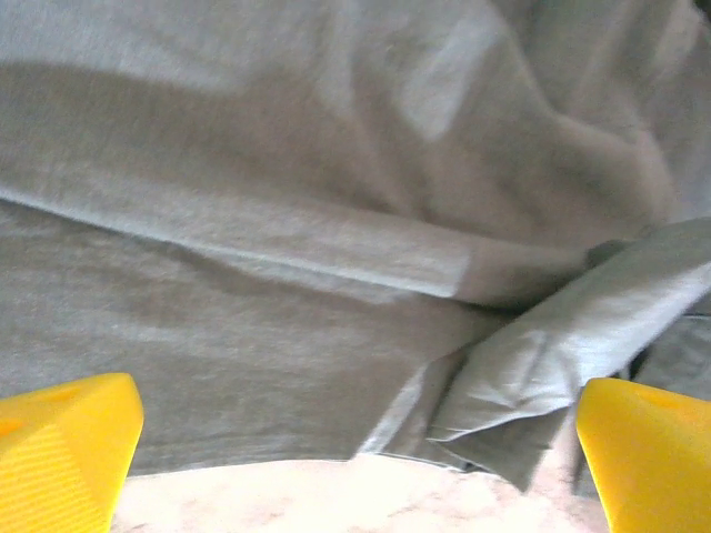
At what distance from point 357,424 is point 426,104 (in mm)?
157

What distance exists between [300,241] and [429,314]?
8.8 centimetres

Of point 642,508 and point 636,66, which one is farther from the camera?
point 636,66

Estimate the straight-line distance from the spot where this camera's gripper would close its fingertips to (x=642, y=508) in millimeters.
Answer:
55

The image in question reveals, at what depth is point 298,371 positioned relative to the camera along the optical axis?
0.19m

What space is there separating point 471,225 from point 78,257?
0.19m

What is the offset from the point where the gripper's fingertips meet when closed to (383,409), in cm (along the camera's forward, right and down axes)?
(11.5, 1.3, 4.0)

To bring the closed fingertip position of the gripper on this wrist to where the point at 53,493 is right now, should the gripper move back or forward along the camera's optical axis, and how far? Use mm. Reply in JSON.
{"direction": "back", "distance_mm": 25}

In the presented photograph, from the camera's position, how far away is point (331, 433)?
19.8 cm

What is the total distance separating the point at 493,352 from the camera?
0.688 feet

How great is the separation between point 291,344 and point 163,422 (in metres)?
0.06

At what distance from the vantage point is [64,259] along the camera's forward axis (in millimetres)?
149

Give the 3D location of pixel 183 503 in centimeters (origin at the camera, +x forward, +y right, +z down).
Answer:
(16.8, -6.6, 9.3)

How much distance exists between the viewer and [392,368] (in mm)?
215

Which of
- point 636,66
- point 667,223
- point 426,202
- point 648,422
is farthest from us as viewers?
point 667,223

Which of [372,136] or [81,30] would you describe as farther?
[372,136]

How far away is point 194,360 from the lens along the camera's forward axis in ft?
0.56

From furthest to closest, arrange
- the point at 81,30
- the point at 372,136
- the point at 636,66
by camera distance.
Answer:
the point at 636,66 > the point at 372,136 > the point at 81,30

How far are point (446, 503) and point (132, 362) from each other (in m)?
0.18

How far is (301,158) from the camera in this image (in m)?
0.20

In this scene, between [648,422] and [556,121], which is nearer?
[648,422]

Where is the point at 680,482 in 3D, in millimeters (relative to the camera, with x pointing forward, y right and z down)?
(66, 50, 34)

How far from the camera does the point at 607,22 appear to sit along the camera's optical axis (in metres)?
0.23

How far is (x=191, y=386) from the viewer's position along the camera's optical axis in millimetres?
170

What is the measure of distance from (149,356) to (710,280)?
21.8 centimetres

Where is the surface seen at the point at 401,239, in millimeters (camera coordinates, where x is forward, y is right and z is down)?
(196, 21, -11)

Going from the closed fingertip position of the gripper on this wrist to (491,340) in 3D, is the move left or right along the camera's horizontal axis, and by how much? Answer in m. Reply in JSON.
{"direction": "right", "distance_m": 0.067}
